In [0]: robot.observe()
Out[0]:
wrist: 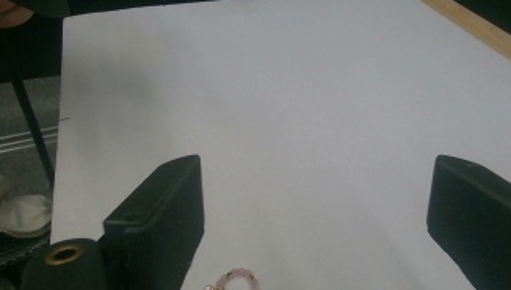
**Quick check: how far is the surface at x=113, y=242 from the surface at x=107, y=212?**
19.7 centimeters

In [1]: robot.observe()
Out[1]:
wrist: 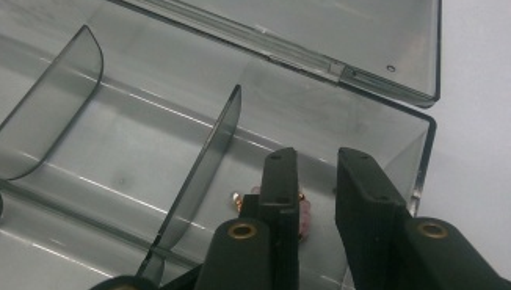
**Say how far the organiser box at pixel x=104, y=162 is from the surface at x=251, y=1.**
9.8 centimeters

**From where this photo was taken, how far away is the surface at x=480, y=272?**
5.3 centimeters

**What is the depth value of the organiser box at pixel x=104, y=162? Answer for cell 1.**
13.1 centimeters

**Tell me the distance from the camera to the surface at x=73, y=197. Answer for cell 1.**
12.4 centimeters

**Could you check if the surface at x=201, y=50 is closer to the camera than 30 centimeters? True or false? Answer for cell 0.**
false

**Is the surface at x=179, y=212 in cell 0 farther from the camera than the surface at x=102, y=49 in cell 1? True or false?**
false

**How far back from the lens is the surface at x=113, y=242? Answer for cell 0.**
6.6 centimeters

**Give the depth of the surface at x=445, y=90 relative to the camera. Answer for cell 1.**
15.3 centimeters

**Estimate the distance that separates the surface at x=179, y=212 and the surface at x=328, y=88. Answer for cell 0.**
30.0 centimeters

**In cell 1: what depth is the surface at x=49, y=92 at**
11.9 centimeters

